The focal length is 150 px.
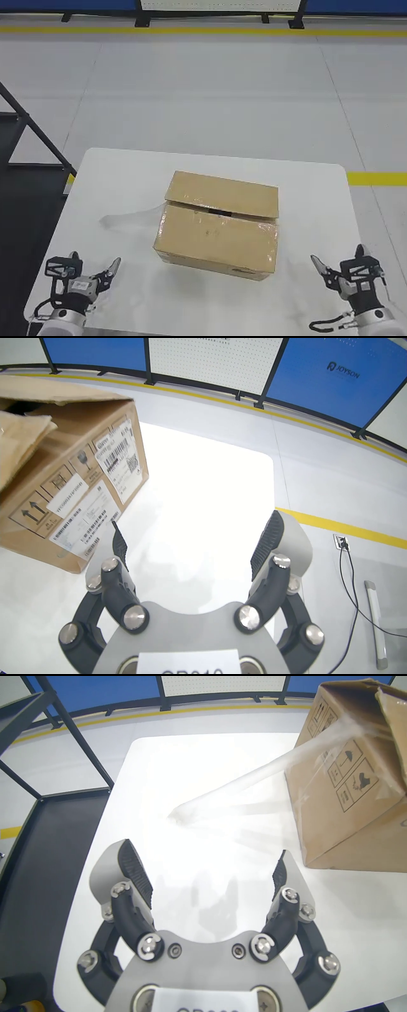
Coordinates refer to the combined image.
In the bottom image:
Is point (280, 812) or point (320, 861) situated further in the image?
point (280, 812)

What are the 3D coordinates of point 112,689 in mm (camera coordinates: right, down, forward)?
(-1120, -1839, 1649)

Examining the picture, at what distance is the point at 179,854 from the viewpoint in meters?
0.265

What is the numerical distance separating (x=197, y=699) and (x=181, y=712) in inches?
11.36

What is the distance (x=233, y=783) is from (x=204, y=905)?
0.255 m

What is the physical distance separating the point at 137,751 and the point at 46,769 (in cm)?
180.4

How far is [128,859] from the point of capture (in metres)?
0.098

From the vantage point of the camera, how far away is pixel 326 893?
0.217 m

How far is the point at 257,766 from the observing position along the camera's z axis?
358 millimetres

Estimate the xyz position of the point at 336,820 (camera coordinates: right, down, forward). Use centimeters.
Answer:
(16.7, -2.9, 18.7)

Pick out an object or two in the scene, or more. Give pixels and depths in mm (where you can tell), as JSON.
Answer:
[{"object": "box", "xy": [350, 781], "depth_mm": 164}, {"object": "tape", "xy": [241, 779]}]

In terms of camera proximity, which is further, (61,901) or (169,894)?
(61,901)

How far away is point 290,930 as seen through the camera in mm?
67

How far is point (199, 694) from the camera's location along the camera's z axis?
69.94 inches

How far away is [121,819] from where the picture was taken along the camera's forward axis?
306mm

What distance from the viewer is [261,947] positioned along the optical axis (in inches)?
2.23

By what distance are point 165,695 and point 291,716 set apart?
1535 millimetres

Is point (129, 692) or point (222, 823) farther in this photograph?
point (129, 692)
